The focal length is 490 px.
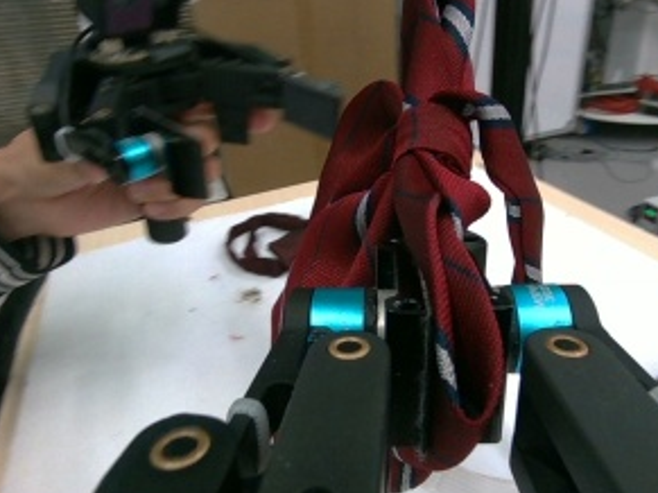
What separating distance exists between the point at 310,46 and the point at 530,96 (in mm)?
859

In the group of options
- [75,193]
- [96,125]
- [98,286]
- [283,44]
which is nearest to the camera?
[96,125]

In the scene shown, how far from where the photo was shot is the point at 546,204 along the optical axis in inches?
20.88

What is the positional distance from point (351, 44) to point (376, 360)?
6.413 feet

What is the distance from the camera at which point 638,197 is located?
1.907 meters

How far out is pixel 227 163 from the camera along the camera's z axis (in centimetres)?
195.8

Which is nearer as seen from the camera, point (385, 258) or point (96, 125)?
point (385, 258)

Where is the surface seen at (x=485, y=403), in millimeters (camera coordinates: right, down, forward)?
(26, 26, 79)

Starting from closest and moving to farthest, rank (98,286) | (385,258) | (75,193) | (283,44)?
(385,258) < (75,193) < (98,286) < (283,44)

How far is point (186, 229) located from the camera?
1.052 ft

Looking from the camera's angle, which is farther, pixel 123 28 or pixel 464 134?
pixel 123 28

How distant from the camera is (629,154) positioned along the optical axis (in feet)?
7.532

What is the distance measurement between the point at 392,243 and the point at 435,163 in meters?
0.018

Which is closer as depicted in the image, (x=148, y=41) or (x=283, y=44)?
(x=148, y=41)

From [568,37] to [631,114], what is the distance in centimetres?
61.9

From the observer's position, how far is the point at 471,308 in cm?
8.1

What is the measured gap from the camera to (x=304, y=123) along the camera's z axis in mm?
247

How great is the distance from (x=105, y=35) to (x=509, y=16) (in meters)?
1.249

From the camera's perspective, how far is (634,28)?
244.5cm

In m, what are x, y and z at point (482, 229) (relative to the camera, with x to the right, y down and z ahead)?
(0.158, -0.018, 0.493)

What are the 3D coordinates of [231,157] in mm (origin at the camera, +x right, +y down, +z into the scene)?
(-370, -346, 1948)

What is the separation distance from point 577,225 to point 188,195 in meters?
0.426

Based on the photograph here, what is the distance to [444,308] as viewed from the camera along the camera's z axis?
0.266 feet
